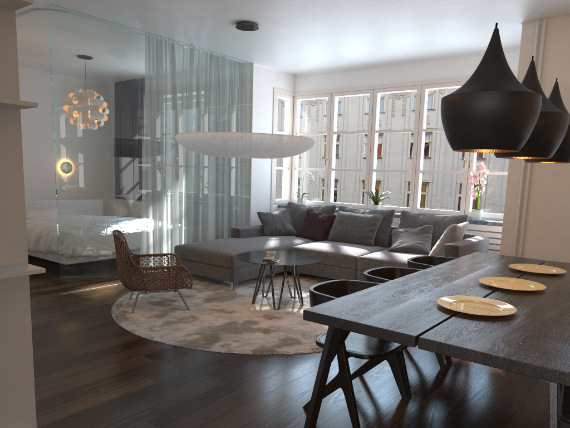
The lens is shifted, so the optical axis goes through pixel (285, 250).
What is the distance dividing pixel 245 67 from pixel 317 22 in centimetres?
201

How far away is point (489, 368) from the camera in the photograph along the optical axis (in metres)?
3.41

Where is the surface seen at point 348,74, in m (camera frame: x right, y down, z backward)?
(0.90, -2.50, -7.01)

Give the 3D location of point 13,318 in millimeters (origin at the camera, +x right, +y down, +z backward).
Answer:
(-574, 142, -1039)

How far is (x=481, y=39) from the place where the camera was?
5.36 m

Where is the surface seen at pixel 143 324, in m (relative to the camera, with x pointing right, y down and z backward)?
(-1.18, 0.61, -4.10)

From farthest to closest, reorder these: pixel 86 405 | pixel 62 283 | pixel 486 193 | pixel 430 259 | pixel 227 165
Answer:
pixel 486 193 → pixel 227 165 → pixel 62 283 → pixel 430 259 → pixel 86 405

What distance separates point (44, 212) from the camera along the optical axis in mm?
7288

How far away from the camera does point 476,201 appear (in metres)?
57.4

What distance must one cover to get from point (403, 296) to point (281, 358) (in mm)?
1250

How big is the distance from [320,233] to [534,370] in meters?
4.90

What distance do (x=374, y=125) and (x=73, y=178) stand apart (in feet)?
13.1

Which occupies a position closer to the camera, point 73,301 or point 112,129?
point 73,301

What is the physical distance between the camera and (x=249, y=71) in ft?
22.3

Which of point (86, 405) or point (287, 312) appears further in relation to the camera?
point (287, 312)

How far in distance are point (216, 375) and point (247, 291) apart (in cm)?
224

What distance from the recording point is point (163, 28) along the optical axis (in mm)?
5284

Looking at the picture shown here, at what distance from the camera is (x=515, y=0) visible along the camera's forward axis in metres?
4.17

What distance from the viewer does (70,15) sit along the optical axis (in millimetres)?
4770

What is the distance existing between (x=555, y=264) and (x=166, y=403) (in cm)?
292

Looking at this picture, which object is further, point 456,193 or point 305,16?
point 456,193

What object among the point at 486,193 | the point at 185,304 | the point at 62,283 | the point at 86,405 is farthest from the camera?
the point at 486,193

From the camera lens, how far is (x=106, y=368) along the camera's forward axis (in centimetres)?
321
